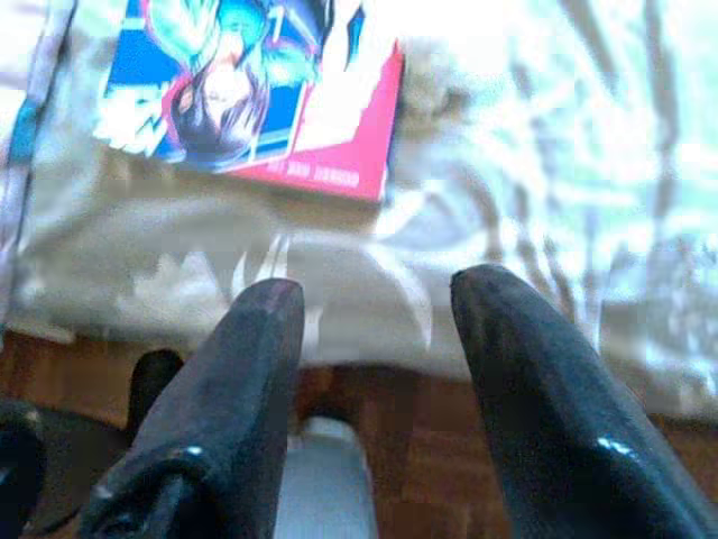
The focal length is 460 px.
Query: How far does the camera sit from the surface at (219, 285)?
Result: 26.3 cm
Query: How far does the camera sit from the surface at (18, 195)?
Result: 24.1 cm
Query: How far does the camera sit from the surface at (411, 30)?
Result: 25.8 cm
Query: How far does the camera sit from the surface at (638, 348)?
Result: 27.9 cm
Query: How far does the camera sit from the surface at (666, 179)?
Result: 26.9 cm
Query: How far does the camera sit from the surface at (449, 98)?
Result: 26.6 cm
